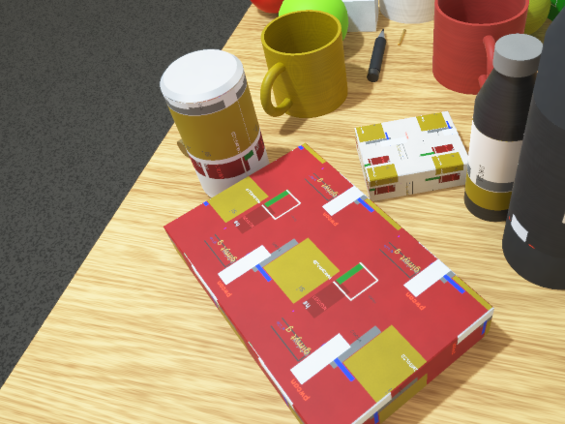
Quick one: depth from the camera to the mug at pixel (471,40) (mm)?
Approximately 500 mm.
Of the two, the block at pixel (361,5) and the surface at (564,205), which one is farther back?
That's the block at pixel (361,5).
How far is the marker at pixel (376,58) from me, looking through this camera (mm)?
It's 589 mm away.
